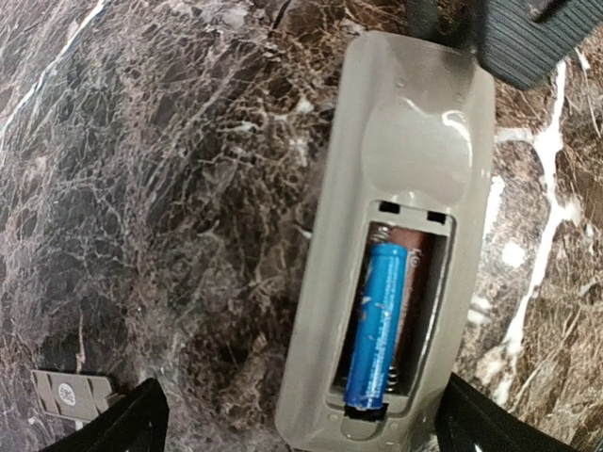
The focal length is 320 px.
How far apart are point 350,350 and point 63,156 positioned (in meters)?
0.138

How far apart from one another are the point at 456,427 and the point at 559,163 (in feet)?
0.332

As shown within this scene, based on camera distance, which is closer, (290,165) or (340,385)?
(340,385)

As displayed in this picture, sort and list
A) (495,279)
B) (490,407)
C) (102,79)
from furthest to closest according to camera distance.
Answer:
(102,79), (495,279), (490,407)

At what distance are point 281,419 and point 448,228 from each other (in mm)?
70

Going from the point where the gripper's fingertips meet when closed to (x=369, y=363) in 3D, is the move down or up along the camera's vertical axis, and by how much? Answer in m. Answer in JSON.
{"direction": "up", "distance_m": 0.019}

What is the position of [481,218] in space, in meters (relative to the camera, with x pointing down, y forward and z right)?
(-0.002, 0.076, 0.050)

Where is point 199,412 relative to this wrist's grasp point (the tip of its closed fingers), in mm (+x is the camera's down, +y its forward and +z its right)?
(15, 11, -38)

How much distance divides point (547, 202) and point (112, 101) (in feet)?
0.578

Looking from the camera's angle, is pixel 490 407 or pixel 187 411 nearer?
pixel 490 407

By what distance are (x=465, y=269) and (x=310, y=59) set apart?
0.086 metres

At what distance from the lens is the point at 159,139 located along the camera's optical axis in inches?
4.34

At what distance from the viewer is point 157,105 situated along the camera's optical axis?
11.1 centimetres

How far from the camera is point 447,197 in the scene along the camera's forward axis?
0.252 ft

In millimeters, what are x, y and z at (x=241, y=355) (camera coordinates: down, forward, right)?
(43, 103, -18)

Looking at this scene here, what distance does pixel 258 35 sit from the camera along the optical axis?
108 mm

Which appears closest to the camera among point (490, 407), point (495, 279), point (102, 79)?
point (490, 407)

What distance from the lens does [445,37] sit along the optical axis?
0.300 ft

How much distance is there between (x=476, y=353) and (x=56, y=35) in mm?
247

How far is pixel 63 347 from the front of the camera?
0.366ft

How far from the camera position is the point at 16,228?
118 millimetres

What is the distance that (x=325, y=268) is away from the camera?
0.271 feet

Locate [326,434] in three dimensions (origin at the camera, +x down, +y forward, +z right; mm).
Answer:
(59, 78, 9)

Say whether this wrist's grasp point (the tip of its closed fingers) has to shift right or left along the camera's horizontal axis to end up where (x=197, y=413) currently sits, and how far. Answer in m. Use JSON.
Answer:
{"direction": "left", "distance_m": 0.038}

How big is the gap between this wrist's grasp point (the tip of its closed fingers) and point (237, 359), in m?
0.026

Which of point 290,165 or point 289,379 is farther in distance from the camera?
point 290,165

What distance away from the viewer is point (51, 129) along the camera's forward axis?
0.118 metres
